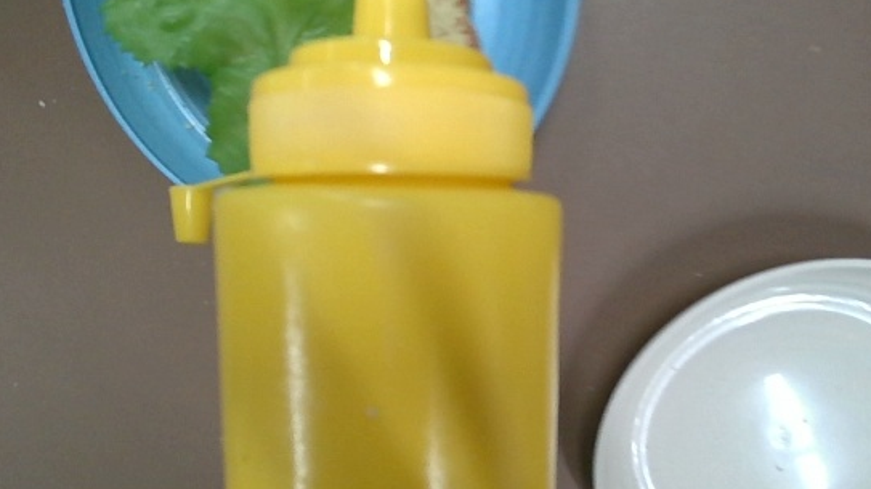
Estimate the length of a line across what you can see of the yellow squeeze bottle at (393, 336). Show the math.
Physical size ~ 4.6 cm
Edge pixels: (218, 336), (555, 336)
Size in pixels = 555 - 218 = 337 px
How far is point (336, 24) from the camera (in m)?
0.23
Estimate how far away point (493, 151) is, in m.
0.08
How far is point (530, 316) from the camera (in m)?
0.08
